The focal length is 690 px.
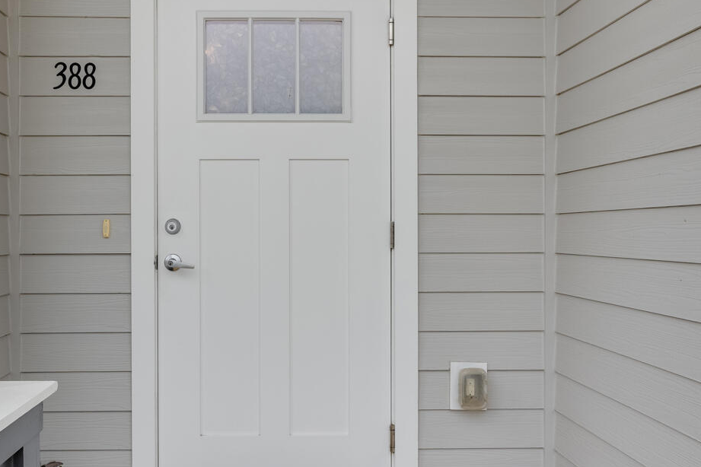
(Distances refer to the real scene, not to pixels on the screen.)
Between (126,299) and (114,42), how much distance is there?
0.88m

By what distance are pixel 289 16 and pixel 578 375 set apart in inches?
59.5

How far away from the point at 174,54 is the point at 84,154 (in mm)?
460

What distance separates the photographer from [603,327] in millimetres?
2121

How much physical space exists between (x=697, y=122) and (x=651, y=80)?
231mm

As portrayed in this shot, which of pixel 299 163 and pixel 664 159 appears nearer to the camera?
pixel 664 159

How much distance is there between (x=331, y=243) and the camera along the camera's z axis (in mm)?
2372

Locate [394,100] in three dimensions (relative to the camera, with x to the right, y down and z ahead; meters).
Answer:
(0.14, -0.46, 2.40)

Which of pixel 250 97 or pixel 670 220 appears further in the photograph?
pixel 250 97

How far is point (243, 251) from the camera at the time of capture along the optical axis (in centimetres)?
234

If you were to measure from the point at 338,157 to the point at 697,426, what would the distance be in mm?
1291

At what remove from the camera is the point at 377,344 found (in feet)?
7.85

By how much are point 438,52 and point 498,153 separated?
1.32ft

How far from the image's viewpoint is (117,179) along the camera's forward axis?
229 centimetres

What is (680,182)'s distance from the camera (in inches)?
68.9

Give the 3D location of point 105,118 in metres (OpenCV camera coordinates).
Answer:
(-0.84, -0.39, 2.29)

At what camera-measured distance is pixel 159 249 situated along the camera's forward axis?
7.56 ft

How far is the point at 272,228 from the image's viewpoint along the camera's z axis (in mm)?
2345

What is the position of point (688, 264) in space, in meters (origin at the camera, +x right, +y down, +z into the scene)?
(0.79, 0.07, 1.73)

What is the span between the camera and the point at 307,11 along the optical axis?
93.1 inches
